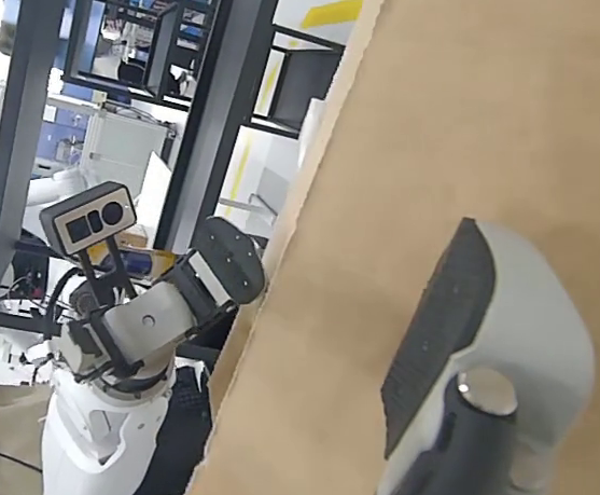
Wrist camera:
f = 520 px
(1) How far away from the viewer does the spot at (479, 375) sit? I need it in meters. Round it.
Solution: 0.08
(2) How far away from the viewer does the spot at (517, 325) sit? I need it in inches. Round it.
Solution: 3
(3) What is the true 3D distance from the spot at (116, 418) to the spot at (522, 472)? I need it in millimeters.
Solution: 418
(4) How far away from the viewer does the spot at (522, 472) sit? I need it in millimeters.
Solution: 86
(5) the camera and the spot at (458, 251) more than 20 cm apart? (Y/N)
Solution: N
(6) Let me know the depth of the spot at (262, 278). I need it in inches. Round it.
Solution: 13
